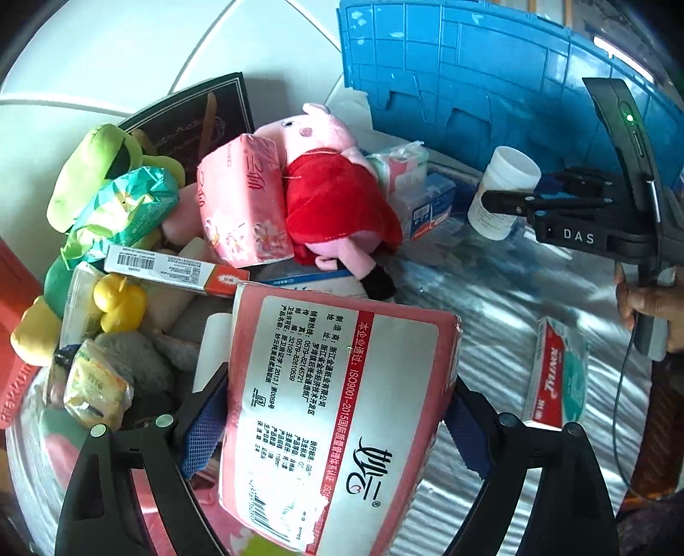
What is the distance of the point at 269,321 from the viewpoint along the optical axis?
0.091 meters

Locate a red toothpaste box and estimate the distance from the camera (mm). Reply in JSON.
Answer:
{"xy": [556, 377], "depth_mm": 165}

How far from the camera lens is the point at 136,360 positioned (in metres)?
0.157

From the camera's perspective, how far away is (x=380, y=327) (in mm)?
82

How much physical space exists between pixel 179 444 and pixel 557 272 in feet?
1.255

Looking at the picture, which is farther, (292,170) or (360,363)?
(292,170)

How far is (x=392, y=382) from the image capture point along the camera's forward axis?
0.258ft

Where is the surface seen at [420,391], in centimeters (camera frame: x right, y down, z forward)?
(2.6, 3.1, 7.6)

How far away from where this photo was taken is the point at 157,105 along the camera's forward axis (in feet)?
0.841

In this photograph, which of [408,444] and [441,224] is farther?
[441,224]

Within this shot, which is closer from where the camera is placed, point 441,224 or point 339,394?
point 339,394

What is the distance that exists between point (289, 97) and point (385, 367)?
0.718 meters

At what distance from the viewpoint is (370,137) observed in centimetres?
46.1

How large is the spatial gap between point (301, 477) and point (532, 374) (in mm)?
219

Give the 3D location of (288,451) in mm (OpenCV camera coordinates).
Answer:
(-18, 57, 81)

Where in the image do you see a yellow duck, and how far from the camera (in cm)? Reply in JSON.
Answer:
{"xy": [120, 304], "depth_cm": 16.4}

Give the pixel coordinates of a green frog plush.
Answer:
(103, 167)

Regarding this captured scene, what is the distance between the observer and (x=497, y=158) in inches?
6.25

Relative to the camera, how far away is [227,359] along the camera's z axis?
18.3 centimetres

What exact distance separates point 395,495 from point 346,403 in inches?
1.59

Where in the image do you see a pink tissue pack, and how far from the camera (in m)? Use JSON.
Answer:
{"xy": [334, 411], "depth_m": 0.081}
